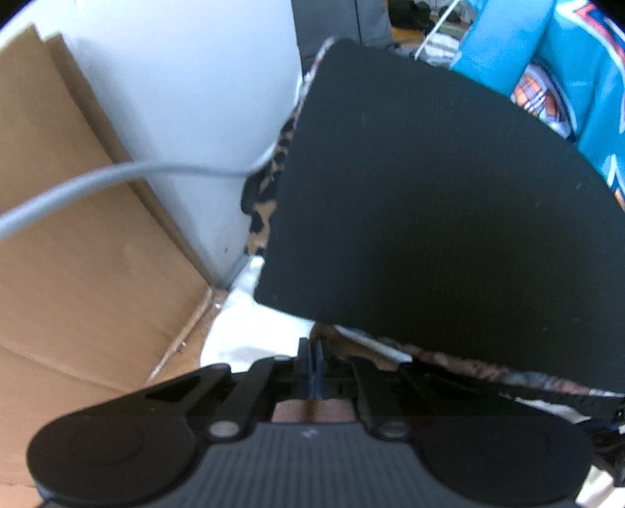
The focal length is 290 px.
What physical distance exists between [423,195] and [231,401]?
96mm

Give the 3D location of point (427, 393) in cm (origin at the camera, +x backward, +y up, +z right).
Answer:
(-7.2, -3.4, 3.4)

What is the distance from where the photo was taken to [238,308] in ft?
0.582

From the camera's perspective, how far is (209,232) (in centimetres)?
16.7

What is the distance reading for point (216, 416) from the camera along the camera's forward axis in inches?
2.45

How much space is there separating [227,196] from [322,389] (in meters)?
0.130

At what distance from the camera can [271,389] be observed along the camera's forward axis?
87 millimetres

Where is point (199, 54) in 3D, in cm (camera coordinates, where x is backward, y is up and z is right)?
(-11.9, 12.2, -6.2)

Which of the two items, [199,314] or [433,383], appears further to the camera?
[199,314]

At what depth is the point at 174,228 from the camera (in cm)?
14.1

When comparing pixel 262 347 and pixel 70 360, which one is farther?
pixel 262 347

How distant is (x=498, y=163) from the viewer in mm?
89

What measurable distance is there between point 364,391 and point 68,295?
127mm

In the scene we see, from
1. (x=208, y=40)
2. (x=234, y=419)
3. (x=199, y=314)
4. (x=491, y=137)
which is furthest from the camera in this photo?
(x=199, y=314)

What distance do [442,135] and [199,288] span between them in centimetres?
15.6

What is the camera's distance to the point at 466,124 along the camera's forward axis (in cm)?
9.3

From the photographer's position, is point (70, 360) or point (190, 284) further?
point (190, 284)

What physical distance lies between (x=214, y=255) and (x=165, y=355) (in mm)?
72

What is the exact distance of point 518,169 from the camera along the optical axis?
0.086 m

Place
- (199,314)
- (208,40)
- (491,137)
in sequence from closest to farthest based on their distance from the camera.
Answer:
(491,137)
(208,40)
(199,314)

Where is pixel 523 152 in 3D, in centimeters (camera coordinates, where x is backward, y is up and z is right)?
(-8.5, 4.9, 8.7)

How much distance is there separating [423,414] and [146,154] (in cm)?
15.3

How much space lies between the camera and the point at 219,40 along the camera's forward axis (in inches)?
4.89
